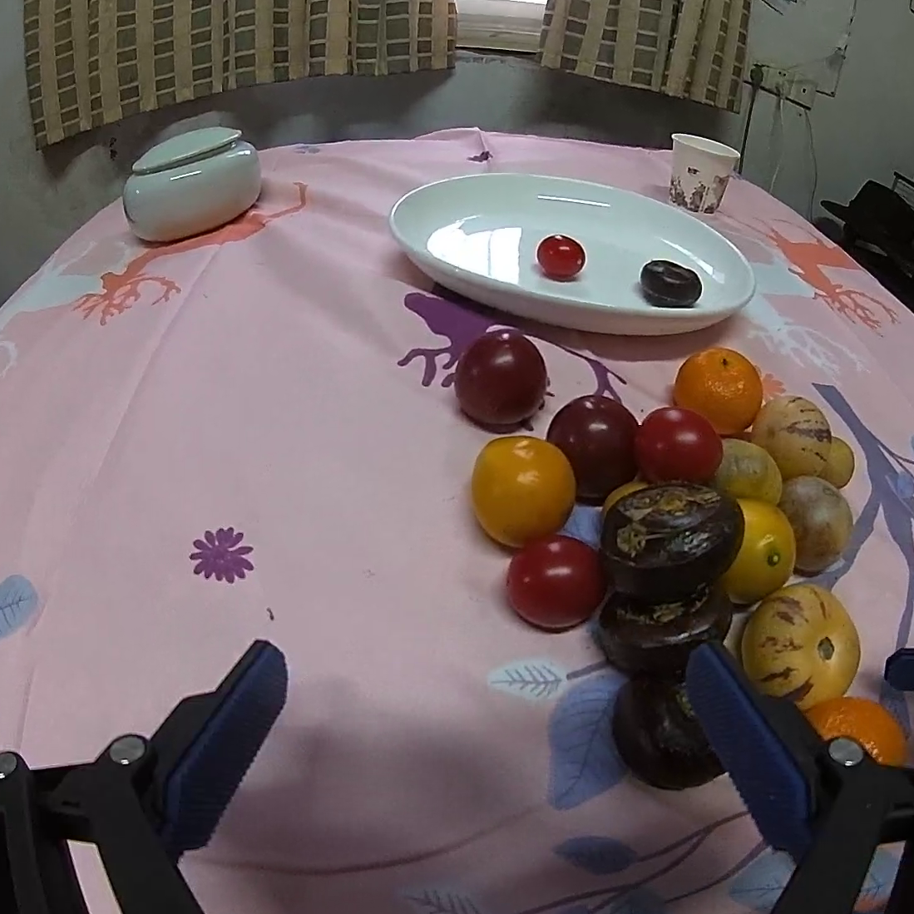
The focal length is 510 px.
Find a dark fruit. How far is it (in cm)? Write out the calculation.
Position in the image: (501, 375)
Edges: (454, 378), (546, 378)
Size in pixels = 546 - 454 = 92 px
Actual size ≈ 3.9 cm
Depth = focal length × actual size / size in pixels = 510 × 3.9 / 92 = 21.6 cm
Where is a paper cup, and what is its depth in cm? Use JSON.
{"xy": [704, 165], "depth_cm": 38.2}
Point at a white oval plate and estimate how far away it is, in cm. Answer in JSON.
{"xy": [473, 232], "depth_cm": 34.4}
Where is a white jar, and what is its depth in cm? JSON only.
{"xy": [191, 184], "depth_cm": 31.7}
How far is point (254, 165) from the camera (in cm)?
36.3
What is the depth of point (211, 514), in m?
0.18
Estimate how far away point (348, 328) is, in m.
0.26
